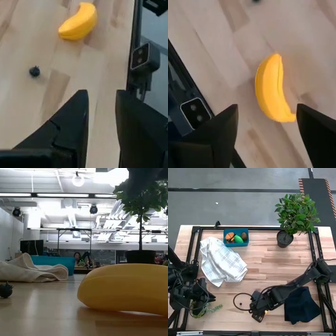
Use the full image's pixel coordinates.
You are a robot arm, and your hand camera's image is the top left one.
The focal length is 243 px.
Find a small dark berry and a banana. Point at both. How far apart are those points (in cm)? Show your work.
Small dark berry: at (36, 70), depth ≈ 34.2 cm
Banana: at (78, 22), depth ≈ 39.3 cm
Offset across the image ≈ 9.6 cm
Depth offset = 39.3 - 34.2 = 5.1 cm
Total distance = √(offset across the image² + depth offset²) = √(9.6² + 5.1²) = 10.9 cm
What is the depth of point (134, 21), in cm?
51.3
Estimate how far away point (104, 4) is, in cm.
49.0
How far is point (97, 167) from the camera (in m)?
0.334
